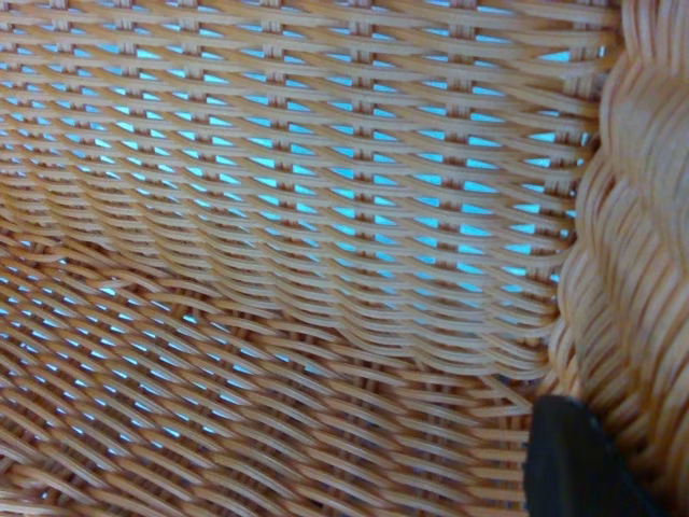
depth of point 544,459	10.8 centimetres.
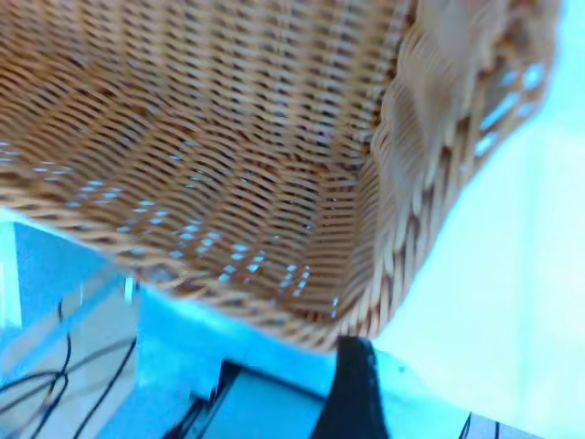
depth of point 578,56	28.5 centimetres.
